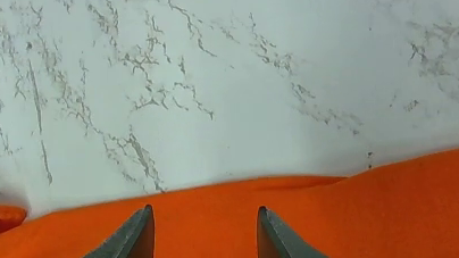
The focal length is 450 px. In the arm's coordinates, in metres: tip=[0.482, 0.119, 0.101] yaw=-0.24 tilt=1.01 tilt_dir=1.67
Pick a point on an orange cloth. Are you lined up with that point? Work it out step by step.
Orange cloth: at (443, 226)
Spot straight below the gripper: (283, 209)
Error right in the image: about 0.072 m
Error up in the image: about -0.006 m
Image right, in the arm's axes = (cos(yaw), sin(yaw)) = (cos(-0.24), sin(-0.24)) = (0.971, -0.238)
Image up, in the arm's axes = (-sin(yaw), cos(yaw)) = (0.238, 0.971)
Move = error right * image right + error up * image up = 0.072 * (0.971, -0.238) + (-0.006) * (0.238, 0.971) = (0.068, -0.023) m
Target = tip + move = (0.482, 0.119) + (0.068, -0.023) = (0.550, 0.096) m
Length of the move = sqrt(0.068^2 + (-0.023)^2) = 0.072 m
Lined up (within 0.02 m)? 0.072 >= 0.02, so no
